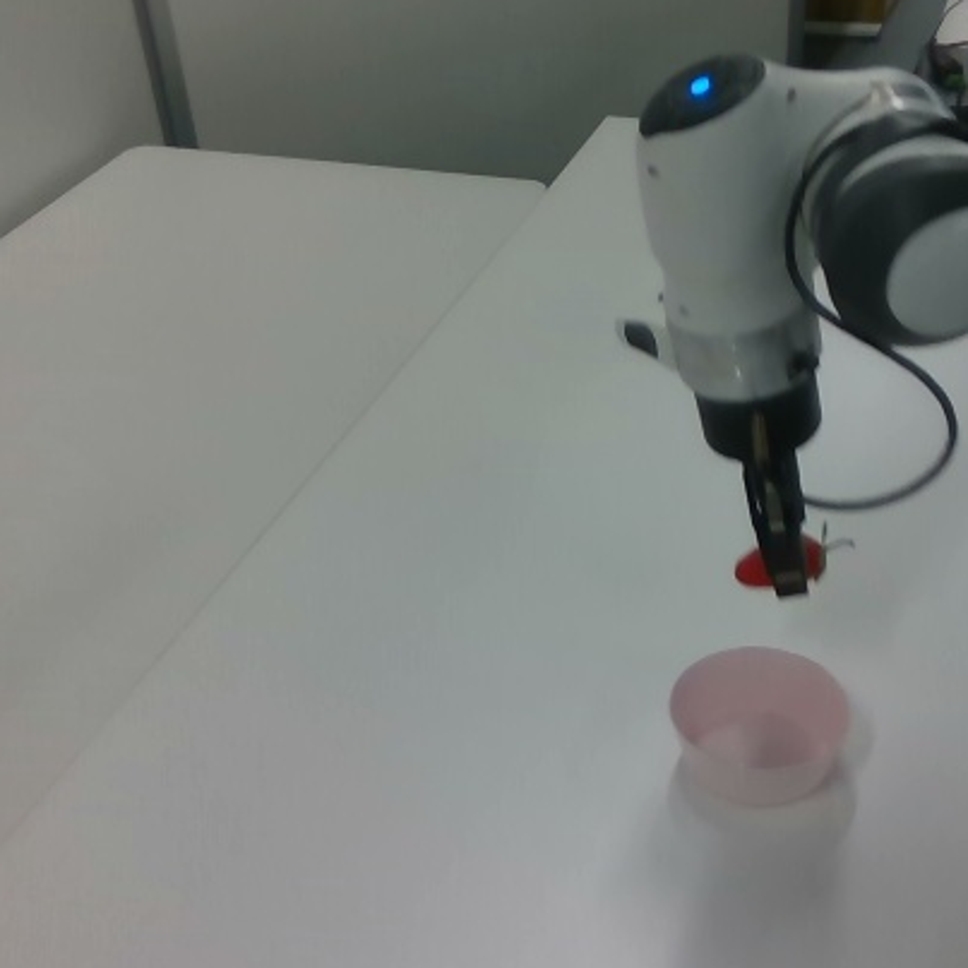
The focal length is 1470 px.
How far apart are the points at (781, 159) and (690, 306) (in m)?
0.10
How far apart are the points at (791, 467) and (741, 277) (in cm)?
16.2
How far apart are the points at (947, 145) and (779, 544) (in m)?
0.27
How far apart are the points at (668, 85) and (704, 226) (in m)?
0.08
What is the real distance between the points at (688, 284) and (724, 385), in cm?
6.8
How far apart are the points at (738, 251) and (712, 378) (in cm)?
8.9
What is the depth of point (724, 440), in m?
0.89
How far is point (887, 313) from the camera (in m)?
0.72
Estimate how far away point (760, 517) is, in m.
0.94
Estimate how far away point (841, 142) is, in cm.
75.9
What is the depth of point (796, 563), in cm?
91.7
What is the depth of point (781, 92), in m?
0.76
